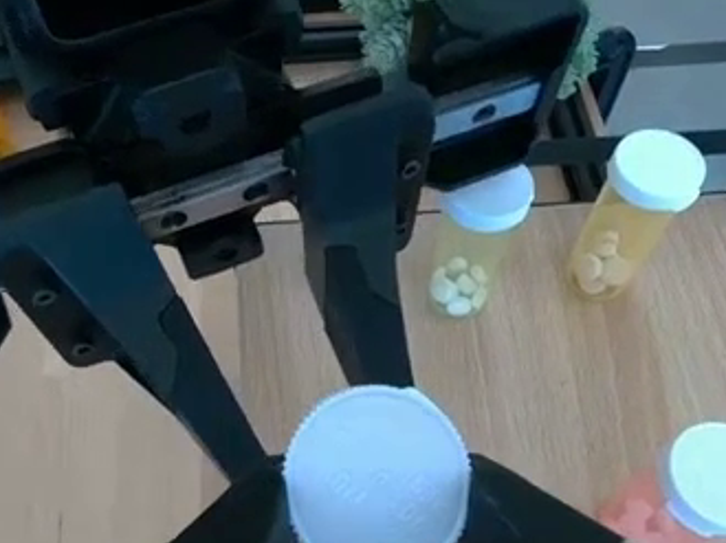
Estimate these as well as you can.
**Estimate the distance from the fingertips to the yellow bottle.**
158 mm

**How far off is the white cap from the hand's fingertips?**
22 mm

